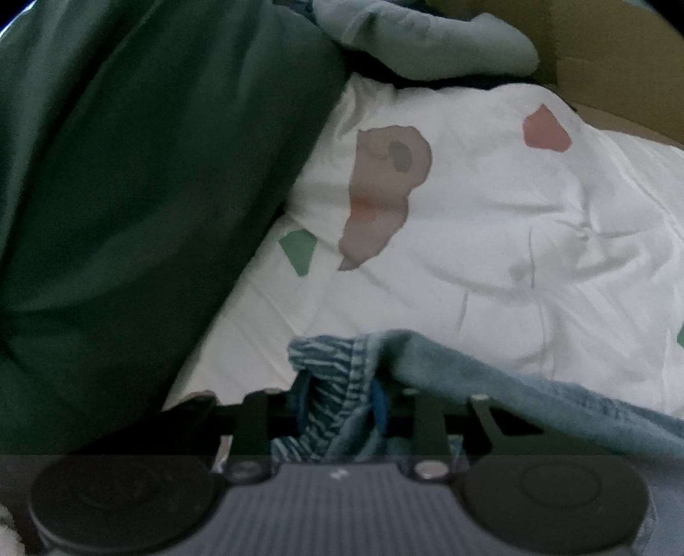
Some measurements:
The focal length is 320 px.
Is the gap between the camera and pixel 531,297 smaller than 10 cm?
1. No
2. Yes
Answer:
1
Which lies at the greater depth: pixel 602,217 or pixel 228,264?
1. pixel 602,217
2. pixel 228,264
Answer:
2
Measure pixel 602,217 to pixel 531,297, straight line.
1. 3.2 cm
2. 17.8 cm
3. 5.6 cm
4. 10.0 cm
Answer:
4
